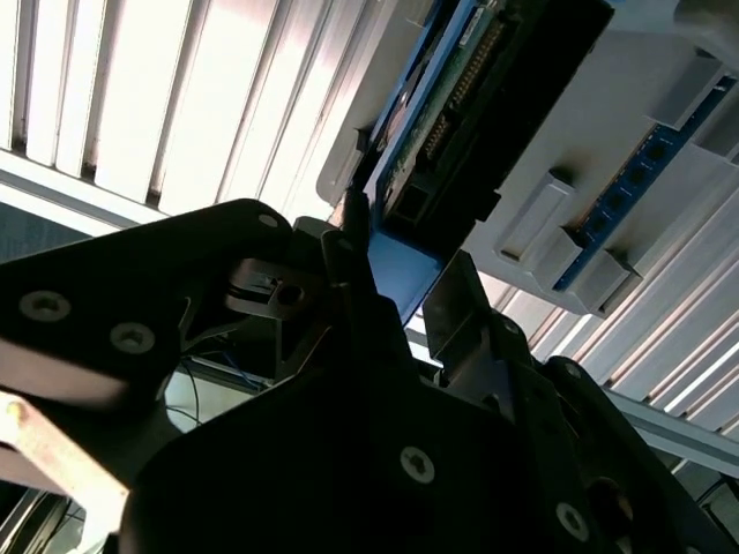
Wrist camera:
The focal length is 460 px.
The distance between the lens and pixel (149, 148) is 26.8 cm.
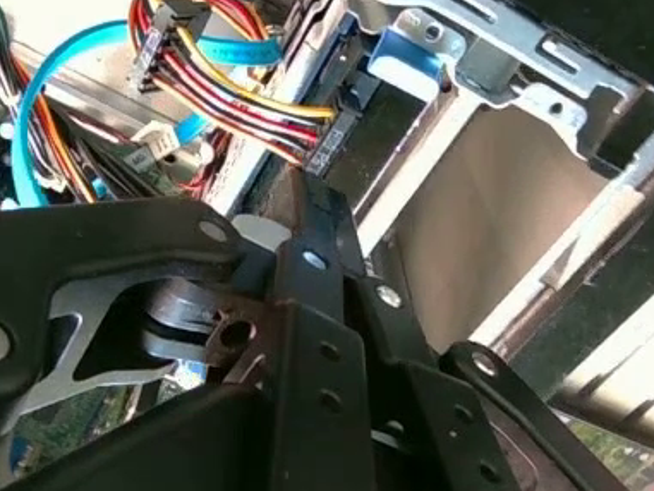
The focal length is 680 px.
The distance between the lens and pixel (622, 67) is 14.7 cm.
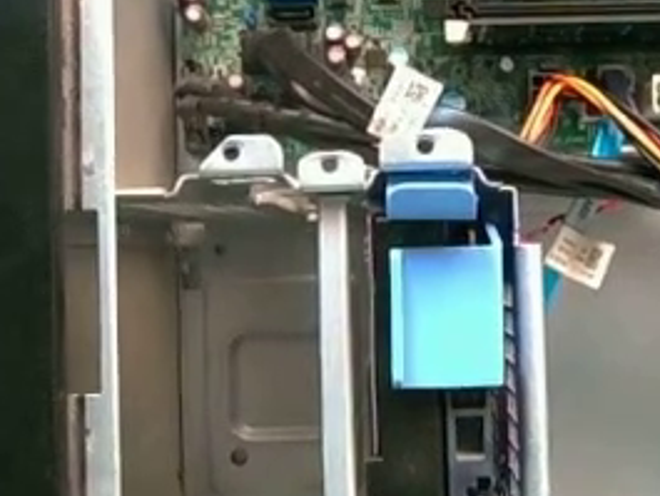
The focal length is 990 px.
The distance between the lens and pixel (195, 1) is 31.8 cm.
